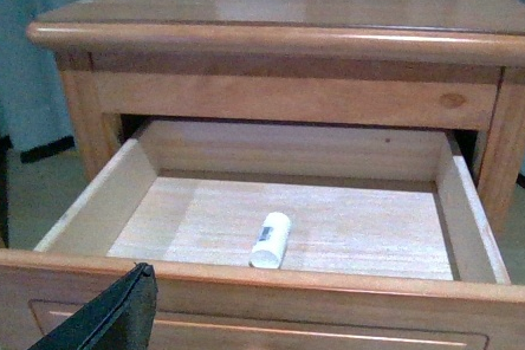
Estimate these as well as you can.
The horizontal direction the medicine bottle @ 272,239 must move in the image to reach the open drawer @ 401,341 is right.
Considering only the image's vertical axis, the way the medicine bottle @ 272,239 lies from the open drawer @ 401,341 is up.
